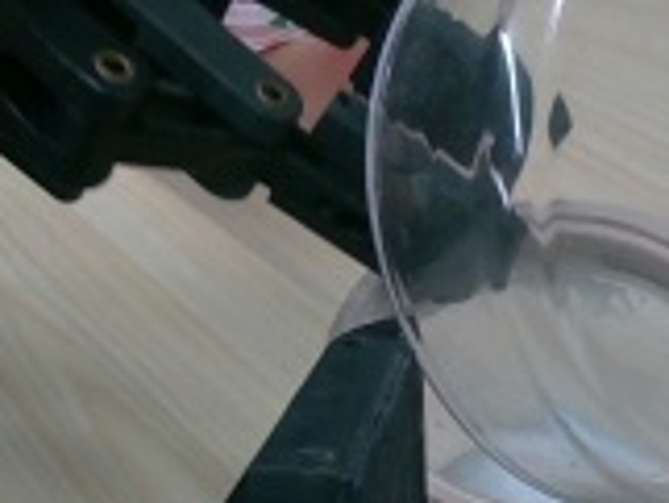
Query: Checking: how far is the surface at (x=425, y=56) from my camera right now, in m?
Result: approx. 0.093 m
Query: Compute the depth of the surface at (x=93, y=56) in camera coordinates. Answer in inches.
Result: approx. 6.0 in
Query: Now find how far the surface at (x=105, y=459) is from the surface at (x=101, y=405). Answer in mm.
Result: approx. 20 mm
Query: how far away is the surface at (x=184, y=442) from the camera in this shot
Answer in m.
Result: approx. 0.265 m
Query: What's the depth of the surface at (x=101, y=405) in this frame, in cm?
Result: approx. 28.1 cm
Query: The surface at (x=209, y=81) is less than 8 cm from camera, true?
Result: nope
